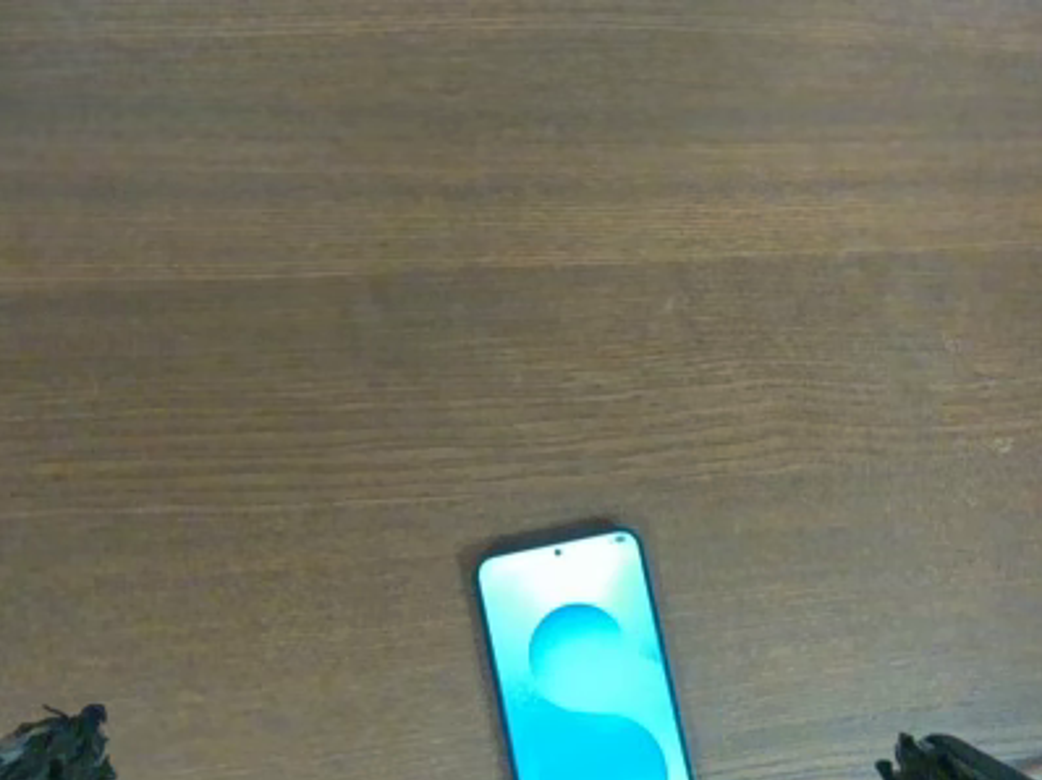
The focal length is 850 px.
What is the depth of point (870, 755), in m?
0.389
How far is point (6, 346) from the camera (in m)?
0.357
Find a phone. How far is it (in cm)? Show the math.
Location: (598, 747)
Endpoints: (510, 742), (676, 707)
Apparent size = sqrt((676 - 510)^2 + (742 - 707)^2) = 170 px
Actual size: about 7.4 cm
Depth = focal length * actual size / apparent size = 850 * 7.4 / 170 = 37.0 cm
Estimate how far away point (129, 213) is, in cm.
37.4
